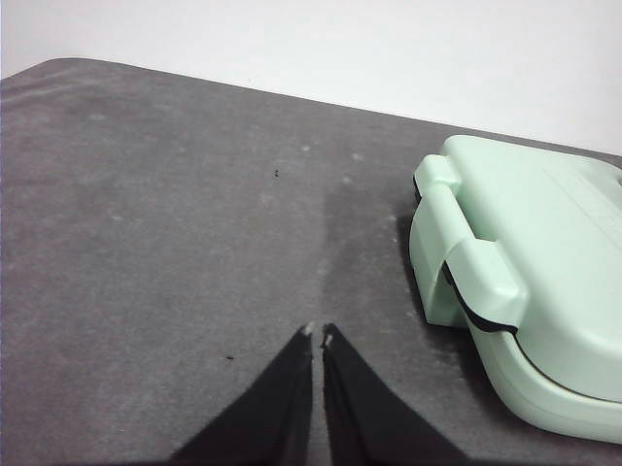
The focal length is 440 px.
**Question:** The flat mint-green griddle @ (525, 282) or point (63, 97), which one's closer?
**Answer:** flat mint-green griddle @ (525, 282)

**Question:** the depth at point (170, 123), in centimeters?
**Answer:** 50.9

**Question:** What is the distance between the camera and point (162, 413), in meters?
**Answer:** 0.217

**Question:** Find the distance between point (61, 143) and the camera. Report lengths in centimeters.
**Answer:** 42.5

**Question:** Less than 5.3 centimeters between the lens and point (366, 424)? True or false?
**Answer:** False.

